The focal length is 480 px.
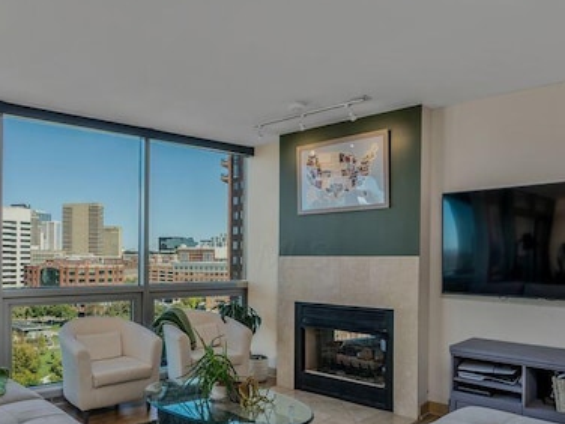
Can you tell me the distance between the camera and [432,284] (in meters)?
4.04

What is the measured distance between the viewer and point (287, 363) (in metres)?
4.64

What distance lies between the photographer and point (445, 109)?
4.11 meters

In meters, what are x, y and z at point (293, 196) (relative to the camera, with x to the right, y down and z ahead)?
(0.10, -0.15, 4.84)

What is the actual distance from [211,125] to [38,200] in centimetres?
169

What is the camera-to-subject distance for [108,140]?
14.5 ft

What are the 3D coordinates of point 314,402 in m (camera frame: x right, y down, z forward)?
(0.28, 1.69, 4.14)

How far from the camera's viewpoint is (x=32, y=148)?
3.91 metres

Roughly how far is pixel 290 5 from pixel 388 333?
269 centimetres

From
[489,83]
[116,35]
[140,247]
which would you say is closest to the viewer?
[116,35]

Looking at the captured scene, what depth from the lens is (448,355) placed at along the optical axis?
155 inches

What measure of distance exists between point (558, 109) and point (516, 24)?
115 centimetres

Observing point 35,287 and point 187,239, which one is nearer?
point 35,287

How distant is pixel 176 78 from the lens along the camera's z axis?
3300 mm

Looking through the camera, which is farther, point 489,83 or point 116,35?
point 489,83

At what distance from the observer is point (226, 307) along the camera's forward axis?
15.2 ft

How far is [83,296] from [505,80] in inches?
146

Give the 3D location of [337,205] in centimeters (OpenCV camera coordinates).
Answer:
(49, -5, 450)

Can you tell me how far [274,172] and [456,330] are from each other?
2447 mm

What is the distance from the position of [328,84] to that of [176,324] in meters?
2.30

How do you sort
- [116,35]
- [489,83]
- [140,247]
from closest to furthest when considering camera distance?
[116,35] < [489,83] < [140,247]

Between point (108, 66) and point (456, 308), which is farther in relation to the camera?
point (456, 308)

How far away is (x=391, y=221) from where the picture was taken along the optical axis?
4.15m
